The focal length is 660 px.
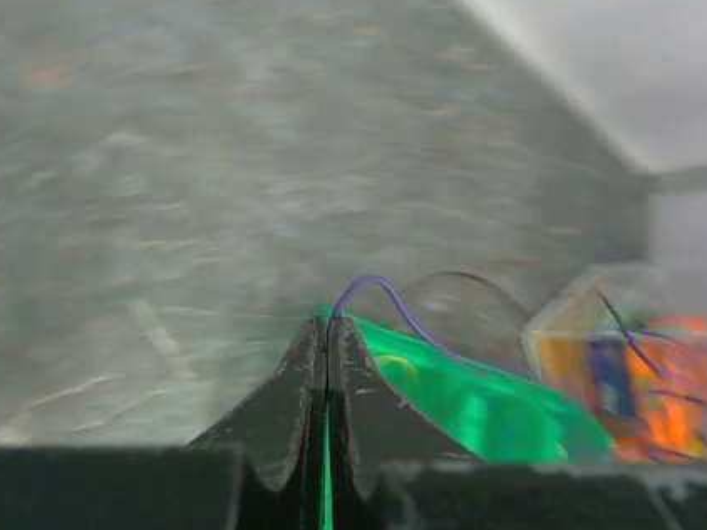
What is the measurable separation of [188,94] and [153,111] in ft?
0.098

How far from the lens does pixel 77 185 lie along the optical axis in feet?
1.202

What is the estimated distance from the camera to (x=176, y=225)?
411 mm

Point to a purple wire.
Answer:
[409, 316]

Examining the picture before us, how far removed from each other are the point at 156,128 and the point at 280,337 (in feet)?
0.542

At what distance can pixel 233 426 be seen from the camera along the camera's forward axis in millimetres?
90

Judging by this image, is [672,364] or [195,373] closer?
[195,373]

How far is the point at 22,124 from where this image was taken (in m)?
0.347

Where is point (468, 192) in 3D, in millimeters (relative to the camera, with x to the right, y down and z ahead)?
(111, -71, 641)

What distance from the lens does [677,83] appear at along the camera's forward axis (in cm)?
77.4

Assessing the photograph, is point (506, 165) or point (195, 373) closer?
point (195, 373)

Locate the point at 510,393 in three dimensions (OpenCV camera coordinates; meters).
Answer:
(0.137, 0.112, 0.582)

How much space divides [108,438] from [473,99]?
46.9cm

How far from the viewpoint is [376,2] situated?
1.840 feet

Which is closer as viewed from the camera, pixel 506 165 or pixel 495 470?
pixel 495 470

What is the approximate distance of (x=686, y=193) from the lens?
98.1 cm

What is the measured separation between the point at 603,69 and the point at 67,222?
64.5 centimetres

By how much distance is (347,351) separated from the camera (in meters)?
0.127
